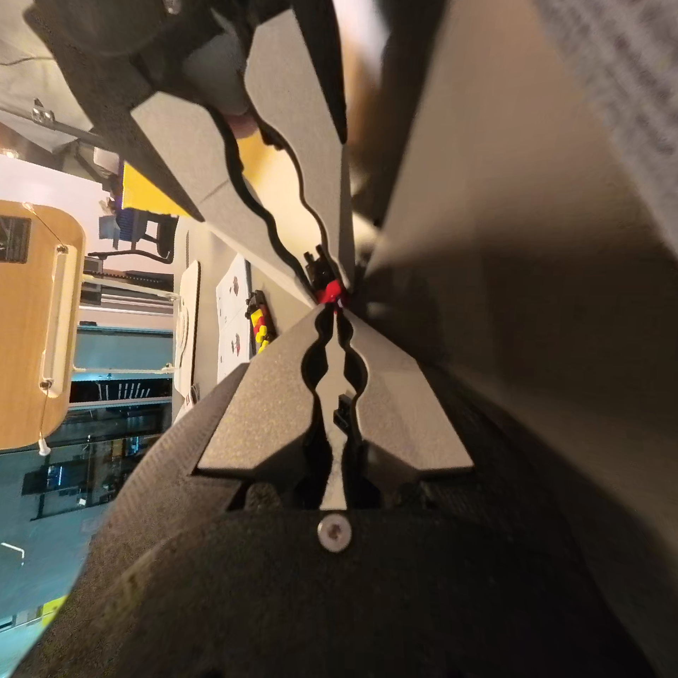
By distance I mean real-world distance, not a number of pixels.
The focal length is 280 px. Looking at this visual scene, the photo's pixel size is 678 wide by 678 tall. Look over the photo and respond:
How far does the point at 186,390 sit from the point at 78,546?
236.57 inches

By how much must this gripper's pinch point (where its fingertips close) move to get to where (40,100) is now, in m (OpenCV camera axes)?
(-1.052, -0.824, 0.849)

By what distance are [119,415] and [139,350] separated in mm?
1440

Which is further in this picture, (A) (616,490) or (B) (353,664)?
(A) (616,490)

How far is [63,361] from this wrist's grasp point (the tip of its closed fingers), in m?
0.445

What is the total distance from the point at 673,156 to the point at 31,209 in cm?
63.4

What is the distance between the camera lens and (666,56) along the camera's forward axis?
0.201 feet

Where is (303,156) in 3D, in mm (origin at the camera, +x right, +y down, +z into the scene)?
(-14, -72, 112)

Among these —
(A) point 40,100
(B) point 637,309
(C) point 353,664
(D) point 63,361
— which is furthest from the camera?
(A) point 40,100

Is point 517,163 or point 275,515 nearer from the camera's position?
point 275,515

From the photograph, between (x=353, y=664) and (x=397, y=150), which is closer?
(x=353, y=664)

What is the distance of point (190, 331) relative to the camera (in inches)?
18.21

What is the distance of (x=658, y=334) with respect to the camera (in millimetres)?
64

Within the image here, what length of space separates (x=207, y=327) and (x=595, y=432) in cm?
40.7

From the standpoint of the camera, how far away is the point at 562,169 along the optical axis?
0.080 metres

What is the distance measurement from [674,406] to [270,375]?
0.324 feet

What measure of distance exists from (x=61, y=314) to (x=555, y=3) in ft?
1.784

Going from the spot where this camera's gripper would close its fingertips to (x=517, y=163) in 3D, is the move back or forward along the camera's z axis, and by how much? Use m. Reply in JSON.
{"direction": "back", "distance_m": 0.063}

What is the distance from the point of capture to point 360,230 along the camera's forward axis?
148 millimetres

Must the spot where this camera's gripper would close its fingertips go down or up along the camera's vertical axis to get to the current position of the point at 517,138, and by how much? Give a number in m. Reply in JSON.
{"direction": "up", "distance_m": 0.048}

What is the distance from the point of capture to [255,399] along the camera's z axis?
0.269 feet

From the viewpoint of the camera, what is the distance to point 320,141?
0.110 meters

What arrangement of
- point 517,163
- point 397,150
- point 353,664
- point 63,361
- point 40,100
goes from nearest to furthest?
point 353,664, point 517,163, point 397,150, point 63,361, point 40,100

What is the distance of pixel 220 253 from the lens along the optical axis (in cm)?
36.7

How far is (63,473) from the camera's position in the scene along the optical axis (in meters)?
4.352

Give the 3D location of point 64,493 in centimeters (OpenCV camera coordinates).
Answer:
(-416.9, 234.4, 432.5)

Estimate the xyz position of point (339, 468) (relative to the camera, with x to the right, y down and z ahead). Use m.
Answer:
(0.000, 0.068, 0.149)
